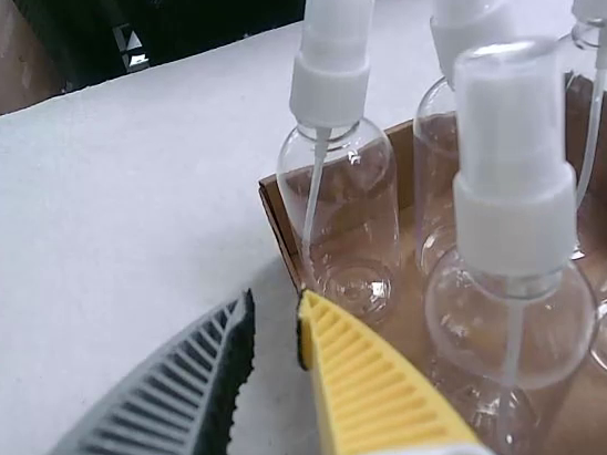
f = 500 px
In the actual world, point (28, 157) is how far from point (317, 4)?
about 11.9 in
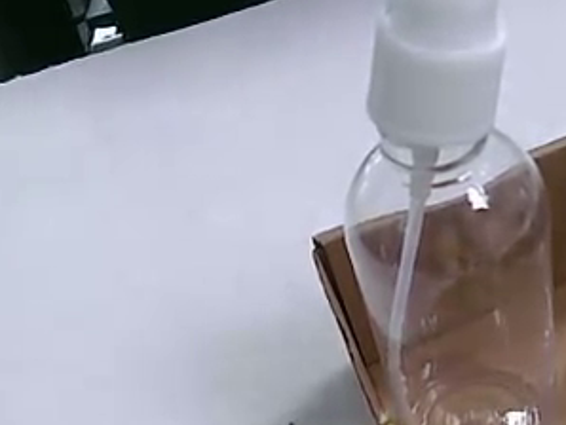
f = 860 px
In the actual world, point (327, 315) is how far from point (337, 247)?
about 2.1 in
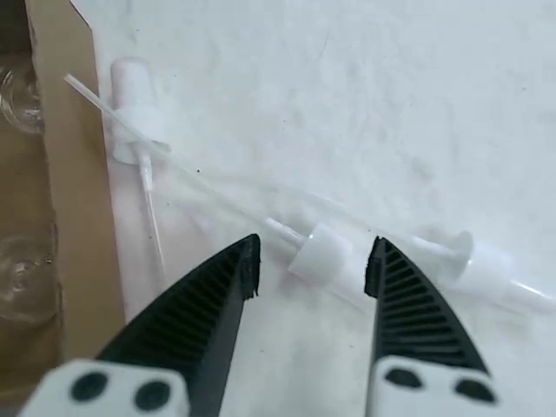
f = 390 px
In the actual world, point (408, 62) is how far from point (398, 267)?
about 4.5 in
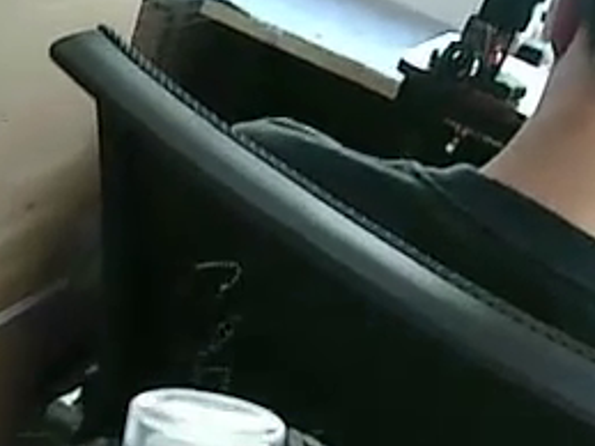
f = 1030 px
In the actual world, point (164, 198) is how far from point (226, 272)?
about 1.8 in
